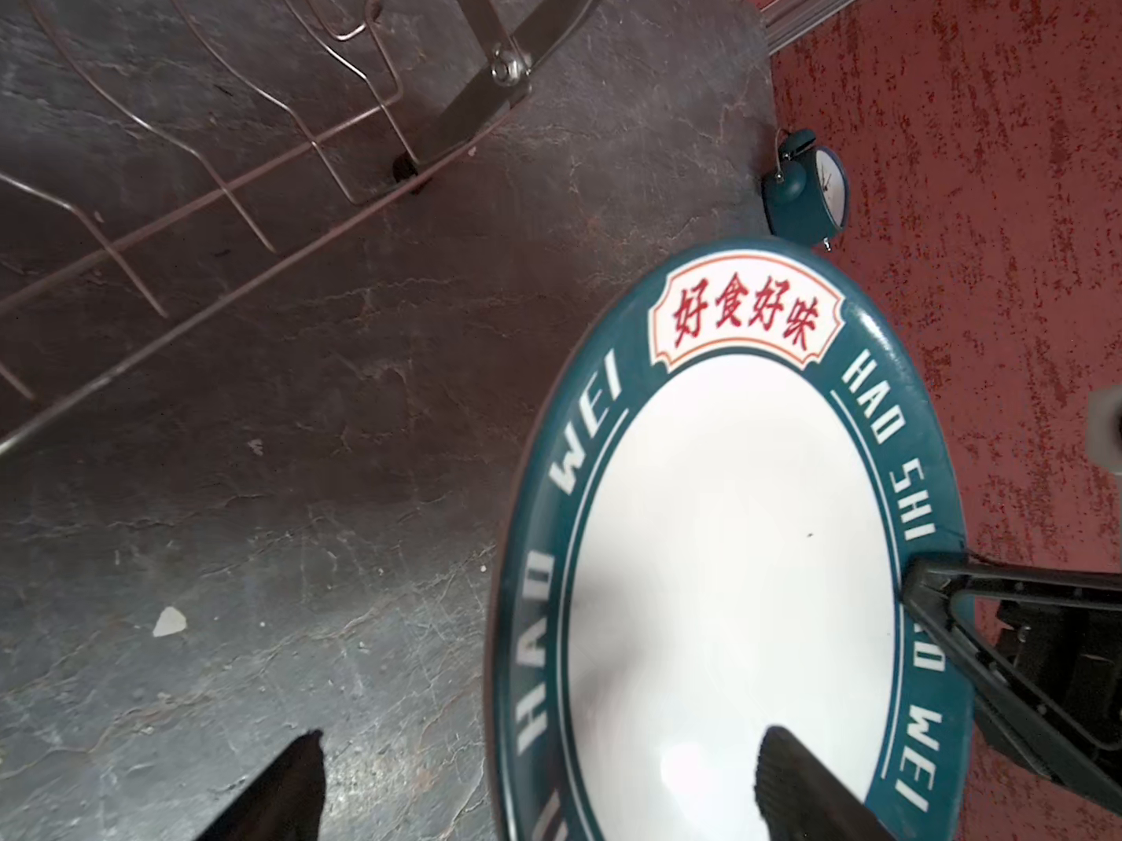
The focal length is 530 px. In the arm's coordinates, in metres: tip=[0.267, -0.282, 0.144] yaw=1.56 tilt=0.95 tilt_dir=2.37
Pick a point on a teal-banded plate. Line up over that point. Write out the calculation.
Teal-banded plate: pixel (738, 485)
Spot straight below the gripper: (537, 765)
Gap right in the image ≈ 0.059 m
Gap up in the image ≈ 0.050 m
Image right, in the arm's axes = (cos(yaw), sin(yaw)) = (cos(1.56), sin(1.56)) = (0.011, 1.000)
Image up, in the arm's axes = (-sin(yaw), cos(yaw)) = (-1.000, 0.011)
Move = gap right × image right + gap up × image up = 0.059 × (0.011, 1.000) + 0.050 × (-1.000, 0.011) = (-0.049, 0.060) m
Goal = tip + move = (0.267, -0.282) + (-0.049, 0.060) = (0.218, -0.222) m
Length of the move = √((-0.049)² + 0.060²) = 0.077 m
Lined up already (within 0.02 m)? 0.077 ≥ 0.02, so no
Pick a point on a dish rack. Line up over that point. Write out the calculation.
Dish rack: pixel (497, 89)
Spot straight below the gripper: (537, 765)
Gap right in the image ≈ 0.036 m (measured in the arm's xy plane; from this camera angle, the point appears left of the landing spot)
Gap up in the image ≈ 0.187 m
Image right, in the arm's axes = (cos(yaw), sin(yaw)) = (cos(1.56), sin(1.56)) = (0.011, 1.000)
Image up, in the arm's axes = (-sin(yaw), cos(yaw)) = (-1.000, 0.011)
Move = gap right × image right + gap up × image up = 0.036 × (0.011, 1.000) + 0.187 × (-1.000, 0.011) = (-0.187, 0.038) m
Goal = tip + move = (0.267, -0.282) + (-0.187, 0.038) = (0.080, -0.244) m
Length of the move = √((-0.187)² + 0.038²) = 0.191 m
Lined up already (within 0.02 m)? 0.191 ≥ 0.02, so no
